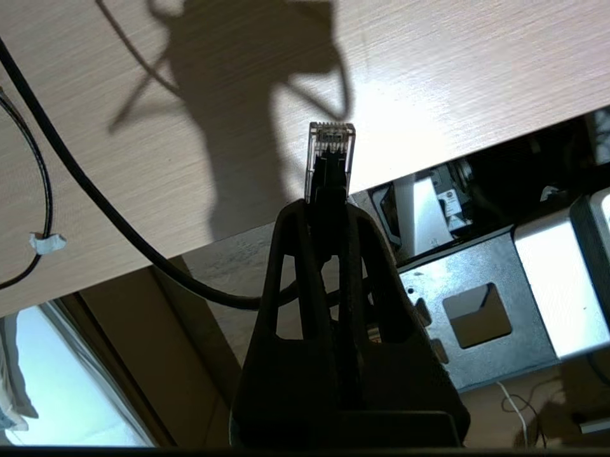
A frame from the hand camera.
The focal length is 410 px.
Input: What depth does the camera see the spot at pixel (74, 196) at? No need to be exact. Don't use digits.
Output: Forty centimetres.
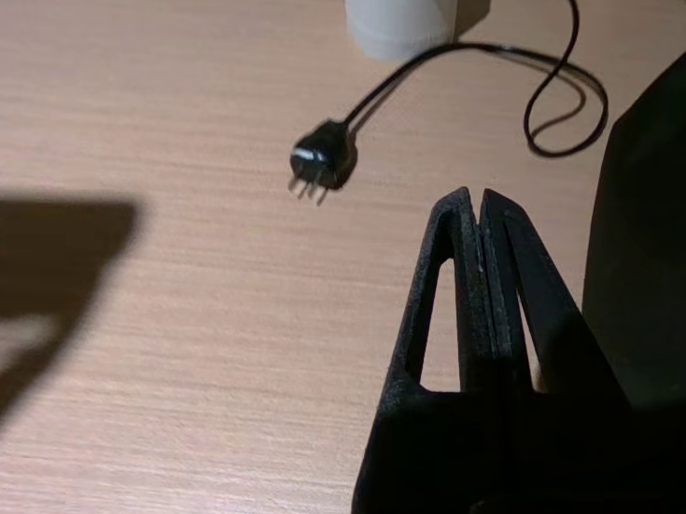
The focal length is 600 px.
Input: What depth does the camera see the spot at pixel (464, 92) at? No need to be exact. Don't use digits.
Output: Thirty-nine centimetres.
